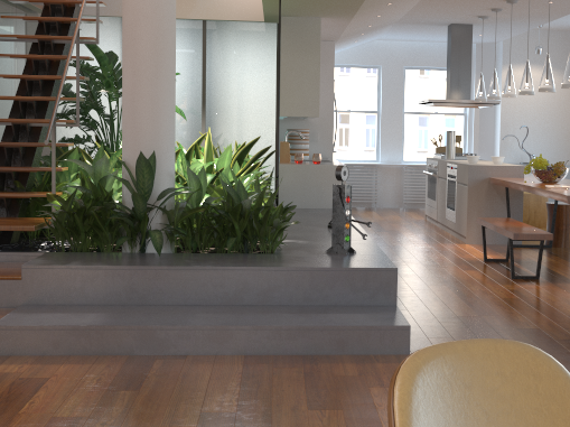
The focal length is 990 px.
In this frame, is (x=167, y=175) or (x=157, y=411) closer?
(x=157, y=411)

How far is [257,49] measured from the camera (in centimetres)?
1051

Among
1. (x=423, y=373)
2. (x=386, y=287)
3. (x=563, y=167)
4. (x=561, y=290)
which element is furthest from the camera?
(x=563, y=167)

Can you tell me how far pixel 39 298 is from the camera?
5.68 m

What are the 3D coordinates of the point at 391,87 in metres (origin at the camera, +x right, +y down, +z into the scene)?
(1.61, -1.90, 14.97)

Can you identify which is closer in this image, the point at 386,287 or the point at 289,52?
the point at 386,287

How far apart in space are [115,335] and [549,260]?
509 cm

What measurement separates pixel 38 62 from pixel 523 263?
443 cm

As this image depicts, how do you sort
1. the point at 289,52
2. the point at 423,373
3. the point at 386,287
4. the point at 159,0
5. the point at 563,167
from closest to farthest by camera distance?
the point at 423,373, the point at 386,287, the point at 159,0, the point at 563,167, the point at 289,52

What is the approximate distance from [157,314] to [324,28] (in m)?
6.16

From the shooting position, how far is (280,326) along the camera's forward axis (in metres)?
5.10

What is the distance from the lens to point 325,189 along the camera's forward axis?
9981 mm

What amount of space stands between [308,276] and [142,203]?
3.76 feet

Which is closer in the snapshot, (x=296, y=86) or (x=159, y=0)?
(x=159, y=0)

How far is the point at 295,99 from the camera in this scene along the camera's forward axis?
9904 millimetres

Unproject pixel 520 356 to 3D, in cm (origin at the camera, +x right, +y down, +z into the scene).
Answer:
(47, 29, 195)

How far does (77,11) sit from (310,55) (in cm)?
233

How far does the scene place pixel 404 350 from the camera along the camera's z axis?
512 centimetres

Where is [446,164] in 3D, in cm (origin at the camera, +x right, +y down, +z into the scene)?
(189, -58, 1156)

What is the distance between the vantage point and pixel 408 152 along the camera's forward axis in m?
15.2

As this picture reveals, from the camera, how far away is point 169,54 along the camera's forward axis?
6270 millimetres

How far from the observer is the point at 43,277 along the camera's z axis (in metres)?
5.67

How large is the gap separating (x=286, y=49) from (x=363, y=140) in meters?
5.43
